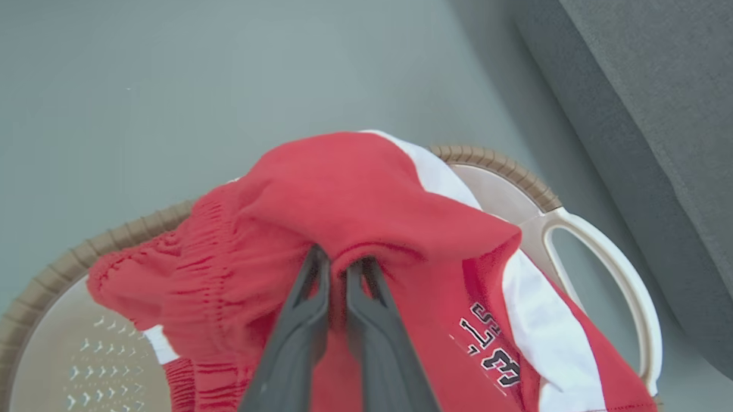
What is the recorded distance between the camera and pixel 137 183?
0.320 meters

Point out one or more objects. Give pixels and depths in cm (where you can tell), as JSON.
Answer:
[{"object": "grey seat", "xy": [682, 103], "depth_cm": 33.2}, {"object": "cream basket", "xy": [76, 400]}]

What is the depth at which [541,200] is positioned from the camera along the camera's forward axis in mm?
260

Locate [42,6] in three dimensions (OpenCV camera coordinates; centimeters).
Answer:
(-32.2, -20.1, 34.4)

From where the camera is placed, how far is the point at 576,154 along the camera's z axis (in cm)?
50.9

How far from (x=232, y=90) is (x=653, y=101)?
40.0 cm

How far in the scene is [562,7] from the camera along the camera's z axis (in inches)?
16.18

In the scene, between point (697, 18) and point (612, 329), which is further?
point (612, 329)

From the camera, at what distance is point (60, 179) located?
299 millimetres

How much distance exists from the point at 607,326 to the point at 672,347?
10.2 centimetres

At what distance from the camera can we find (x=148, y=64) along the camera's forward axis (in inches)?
14.28

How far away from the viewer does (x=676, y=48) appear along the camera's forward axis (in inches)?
13.02

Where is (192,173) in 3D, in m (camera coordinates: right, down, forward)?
(-0.164, -0.031, 0.341)

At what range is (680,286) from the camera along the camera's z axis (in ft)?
1.182

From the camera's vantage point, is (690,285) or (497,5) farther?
(497,5)

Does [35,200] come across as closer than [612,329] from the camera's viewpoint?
Yes

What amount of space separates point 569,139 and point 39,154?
1.965 feet

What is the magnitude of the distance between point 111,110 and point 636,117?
49.6cm
